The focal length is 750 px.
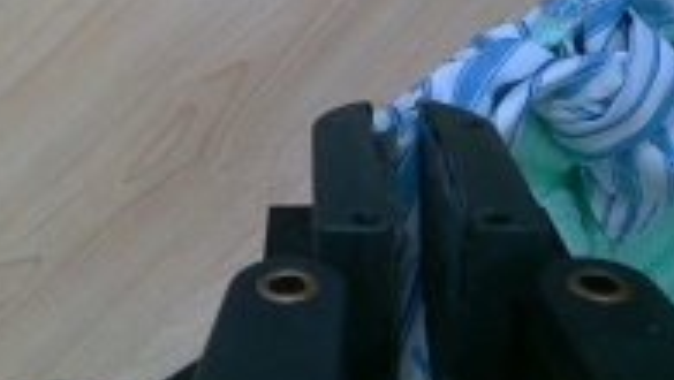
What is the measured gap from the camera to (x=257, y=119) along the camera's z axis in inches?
10.45

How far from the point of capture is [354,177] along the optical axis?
86 mm

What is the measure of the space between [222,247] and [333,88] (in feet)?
0.23

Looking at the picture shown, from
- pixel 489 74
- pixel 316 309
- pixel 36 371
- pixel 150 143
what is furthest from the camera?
pixel 150 143

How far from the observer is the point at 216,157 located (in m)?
0.26

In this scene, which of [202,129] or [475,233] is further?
[202,129]

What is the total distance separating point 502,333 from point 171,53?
8.83 inches

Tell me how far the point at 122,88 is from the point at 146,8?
0.04 meters

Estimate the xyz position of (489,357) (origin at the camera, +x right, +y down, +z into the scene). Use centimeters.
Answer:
(1.6, 1.7, 8.0)

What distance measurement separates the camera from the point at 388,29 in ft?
0.91

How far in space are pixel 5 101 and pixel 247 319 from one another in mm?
240

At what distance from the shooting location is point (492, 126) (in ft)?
0.31

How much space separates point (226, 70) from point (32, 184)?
79mm

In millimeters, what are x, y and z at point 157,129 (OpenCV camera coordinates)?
(-64, -22, 266)

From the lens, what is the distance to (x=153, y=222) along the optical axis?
252 mm

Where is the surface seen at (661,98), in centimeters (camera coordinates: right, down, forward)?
(4.6, -1.3, 10.7)

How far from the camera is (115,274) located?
246 mm

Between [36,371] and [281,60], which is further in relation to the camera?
[281,60]

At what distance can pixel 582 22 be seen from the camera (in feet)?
0.34

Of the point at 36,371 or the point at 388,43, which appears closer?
the point at 36,371

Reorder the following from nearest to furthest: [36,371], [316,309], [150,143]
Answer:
[316,309] → [36,371] → [150,143]

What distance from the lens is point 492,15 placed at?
277 mm

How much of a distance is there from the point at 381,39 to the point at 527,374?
0.692 ft
